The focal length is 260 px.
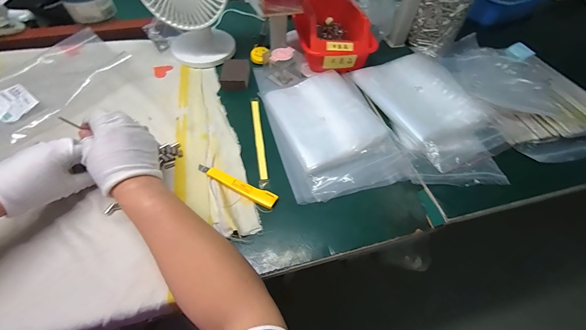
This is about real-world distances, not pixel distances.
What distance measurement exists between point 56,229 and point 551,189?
71.7cm

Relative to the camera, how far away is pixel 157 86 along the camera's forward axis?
51.8cm

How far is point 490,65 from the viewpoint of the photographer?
0.561m

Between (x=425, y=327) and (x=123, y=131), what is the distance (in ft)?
3.090

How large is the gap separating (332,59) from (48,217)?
0.526 metres

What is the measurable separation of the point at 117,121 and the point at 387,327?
973 millimetres

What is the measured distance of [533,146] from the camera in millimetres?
454

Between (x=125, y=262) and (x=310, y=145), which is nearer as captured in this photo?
(x=125, y=262)

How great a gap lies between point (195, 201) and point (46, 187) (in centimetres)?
17.1

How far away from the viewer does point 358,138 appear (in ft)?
1.362

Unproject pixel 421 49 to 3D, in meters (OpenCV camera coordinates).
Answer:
(0.302, -0.270, 0.617)

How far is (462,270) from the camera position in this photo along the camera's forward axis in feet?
2.755

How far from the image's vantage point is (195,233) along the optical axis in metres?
0.291

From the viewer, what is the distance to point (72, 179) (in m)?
0.342

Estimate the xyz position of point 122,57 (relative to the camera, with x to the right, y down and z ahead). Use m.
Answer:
(-0.320, -0.202, 0.493)

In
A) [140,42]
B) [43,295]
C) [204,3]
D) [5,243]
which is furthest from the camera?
[140,42]

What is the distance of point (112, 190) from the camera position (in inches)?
12.04

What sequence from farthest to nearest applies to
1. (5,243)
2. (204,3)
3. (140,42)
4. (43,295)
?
(140,42), (204,3), (5,243), (43,295)

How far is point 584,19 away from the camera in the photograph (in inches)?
36.23

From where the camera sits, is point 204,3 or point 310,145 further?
point 204,3

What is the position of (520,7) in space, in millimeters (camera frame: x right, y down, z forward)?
(612, -425, 708)

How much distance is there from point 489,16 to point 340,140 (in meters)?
0.682

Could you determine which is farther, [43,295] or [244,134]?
[244,134]
